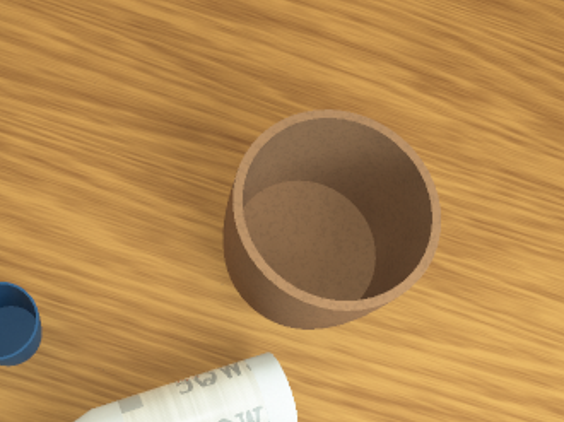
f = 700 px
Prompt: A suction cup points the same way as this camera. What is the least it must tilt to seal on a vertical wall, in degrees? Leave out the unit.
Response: 66

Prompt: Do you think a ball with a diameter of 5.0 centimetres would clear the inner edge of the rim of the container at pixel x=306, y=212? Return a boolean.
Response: True

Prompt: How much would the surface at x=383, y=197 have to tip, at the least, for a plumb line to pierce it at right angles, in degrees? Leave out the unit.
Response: 86

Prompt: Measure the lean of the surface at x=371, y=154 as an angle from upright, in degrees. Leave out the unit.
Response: 1

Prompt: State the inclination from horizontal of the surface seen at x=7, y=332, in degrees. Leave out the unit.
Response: 0

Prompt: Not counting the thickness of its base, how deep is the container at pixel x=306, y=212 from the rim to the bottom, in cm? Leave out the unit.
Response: 7.4

